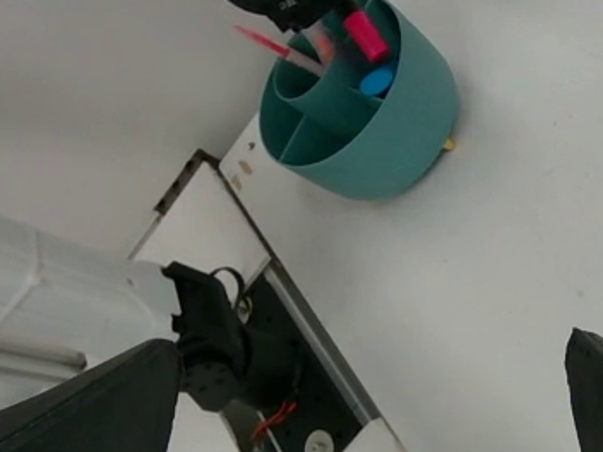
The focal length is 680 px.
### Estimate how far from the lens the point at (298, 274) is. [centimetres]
61.9

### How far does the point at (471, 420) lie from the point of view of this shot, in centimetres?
44.4

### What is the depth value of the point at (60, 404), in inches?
4.2

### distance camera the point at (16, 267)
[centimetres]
40.3

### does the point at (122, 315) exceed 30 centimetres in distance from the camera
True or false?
True.

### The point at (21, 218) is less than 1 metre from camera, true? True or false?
True.

